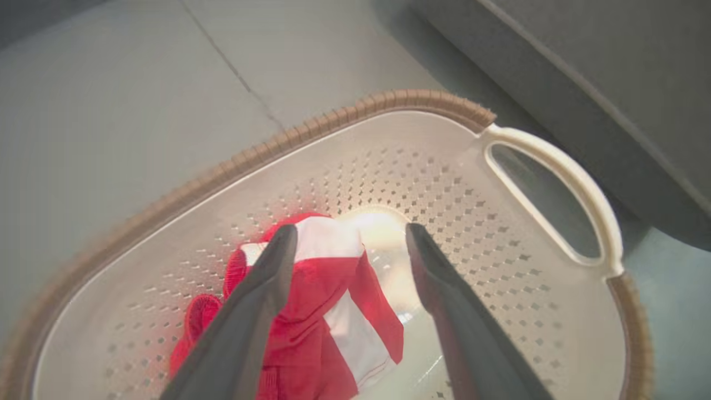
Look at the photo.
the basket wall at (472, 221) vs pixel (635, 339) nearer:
Pixel (635, 339)
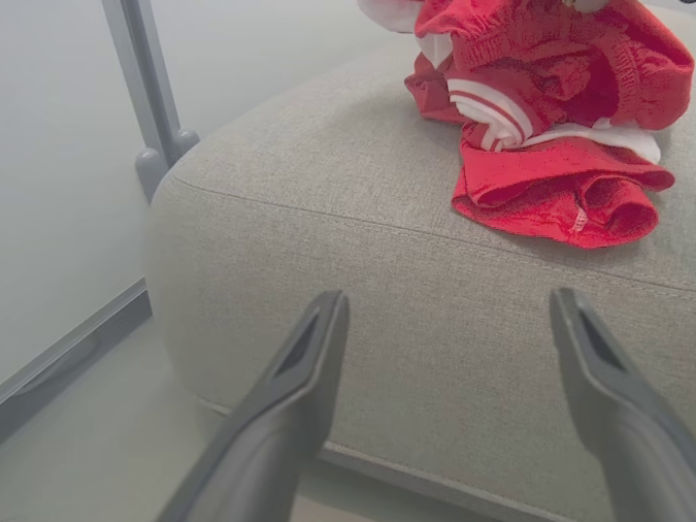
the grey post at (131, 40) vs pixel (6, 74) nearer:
Pixel (6, 74)
